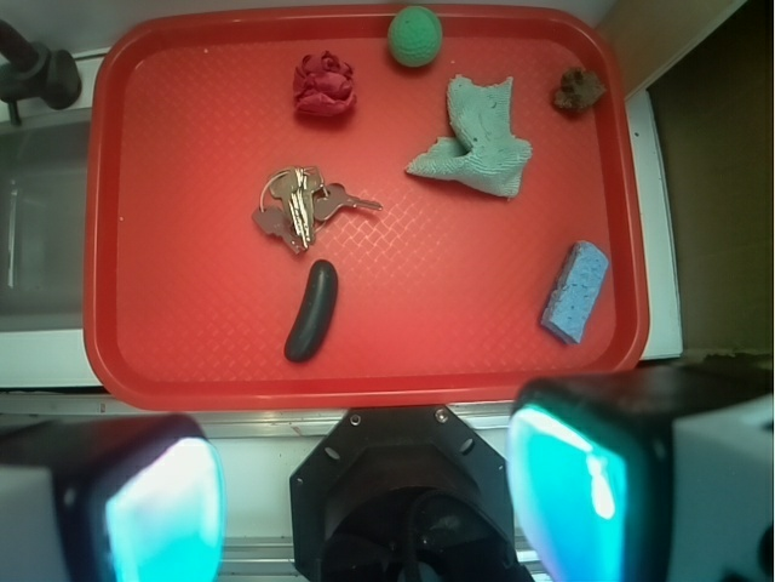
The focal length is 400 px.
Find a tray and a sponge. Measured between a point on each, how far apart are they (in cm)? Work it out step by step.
Tray: pixel (183, 329), depth ≈ 28.1 cm
Sponge: pixel (575, 292), depth ≈ 27.6 cm
Offset across the image ≈ 27.8 cm
Depth offset = 28.1 - 27.6 = 0.5 cm
Total distance = √(offset across the image² + depth offset²) = √(27.8² + 0.5²) = 27.8 cm
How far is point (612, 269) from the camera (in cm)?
29.8
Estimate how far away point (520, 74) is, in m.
0.309
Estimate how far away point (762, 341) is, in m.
0.235
